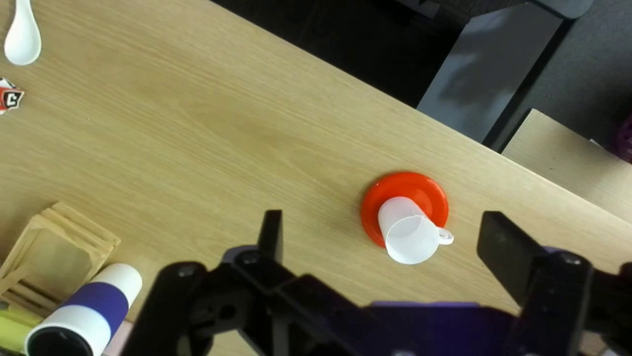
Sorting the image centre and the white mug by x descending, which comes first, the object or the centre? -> the object
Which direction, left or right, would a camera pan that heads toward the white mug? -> right
